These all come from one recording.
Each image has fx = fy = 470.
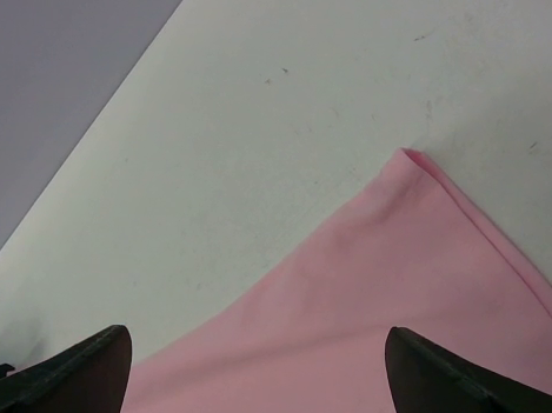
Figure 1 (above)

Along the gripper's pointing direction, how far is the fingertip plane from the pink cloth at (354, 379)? ~46 mm.
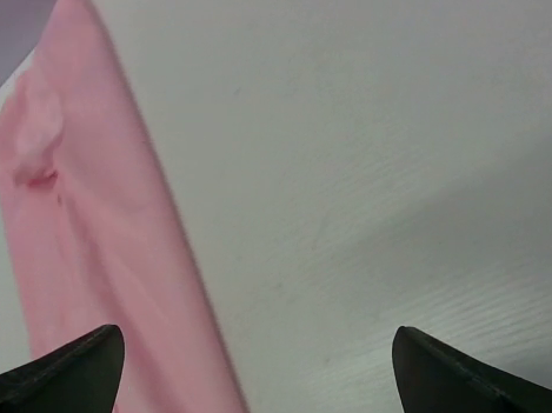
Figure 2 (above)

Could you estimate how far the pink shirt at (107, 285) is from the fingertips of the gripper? ~277 mm.
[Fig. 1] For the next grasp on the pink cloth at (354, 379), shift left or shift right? Right.
